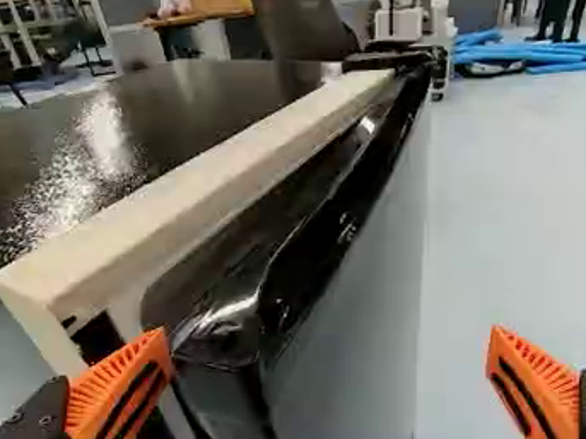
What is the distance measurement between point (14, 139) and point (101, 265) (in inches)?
10.24

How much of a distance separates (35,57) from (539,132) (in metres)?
5.128

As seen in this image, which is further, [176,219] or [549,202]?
[549,202]

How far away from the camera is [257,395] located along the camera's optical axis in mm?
175

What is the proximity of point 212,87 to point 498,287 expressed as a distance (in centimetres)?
118.4

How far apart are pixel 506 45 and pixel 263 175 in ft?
13.282

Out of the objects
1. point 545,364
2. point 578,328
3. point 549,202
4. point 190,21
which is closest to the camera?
point 545,364

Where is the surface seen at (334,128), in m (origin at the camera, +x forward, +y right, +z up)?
(0.365, 0.037, 0.080)

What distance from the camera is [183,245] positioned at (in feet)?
0.782

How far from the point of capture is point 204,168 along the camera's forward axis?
0.927 ft

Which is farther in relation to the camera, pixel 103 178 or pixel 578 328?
pixel 578 328

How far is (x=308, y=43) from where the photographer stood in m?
1.587

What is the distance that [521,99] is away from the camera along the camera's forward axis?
2.848m

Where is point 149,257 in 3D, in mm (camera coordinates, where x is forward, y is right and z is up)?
(219, -74, -20)

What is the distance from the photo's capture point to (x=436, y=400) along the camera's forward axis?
969 millimetres

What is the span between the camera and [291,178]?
30.6 centimetres

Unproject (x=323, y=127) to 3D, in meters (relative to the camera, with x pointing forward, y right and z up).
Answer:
(0.350, 0.027, 0.078)

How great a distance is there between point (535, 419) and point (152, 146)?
0.308 m

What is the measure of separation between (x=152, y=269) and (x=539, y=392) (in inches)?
7.31

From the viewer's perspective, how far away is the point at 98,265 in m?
0.197

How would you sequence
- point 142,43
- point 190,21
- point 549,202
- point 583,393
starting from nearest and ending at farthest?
point 583,393 → point 549,202 → point 190,21 → point 142,43

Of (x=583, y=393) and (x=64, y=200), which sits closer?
(x=583, y=393)

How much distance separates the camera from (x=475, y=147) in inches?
89.78
